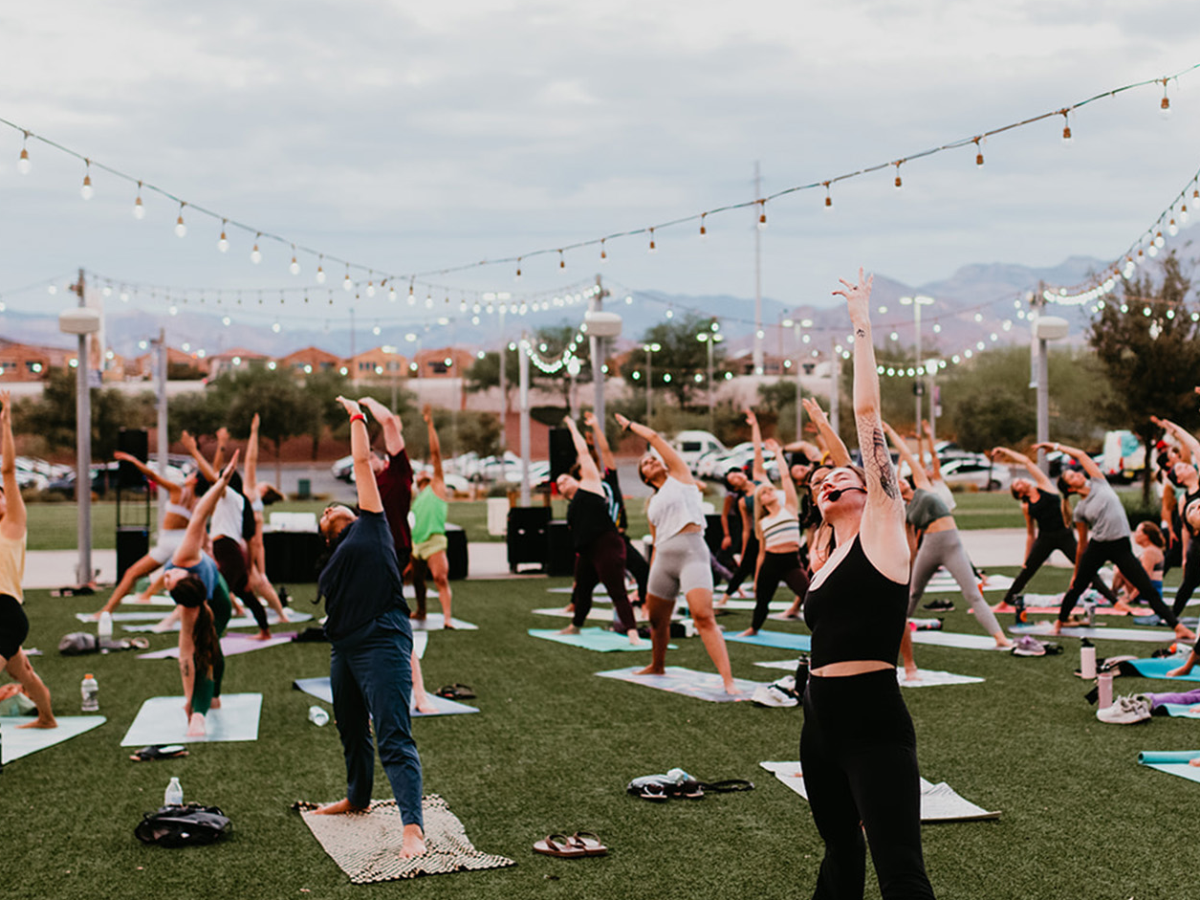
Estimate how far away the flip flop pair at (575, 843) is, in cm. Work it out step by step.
Opposite edges: (533, 851), (605, 845)
Real size ≈ 31.1 cm
Apparent size = √((605 − 533)² + (851 − 845)²) = 72 px
Focal length ≈ 1290 px
Distance from the camera = focal length × real size ÷ apparent size = 1290 × 31.1 ÷ 72 = 557.2 cm
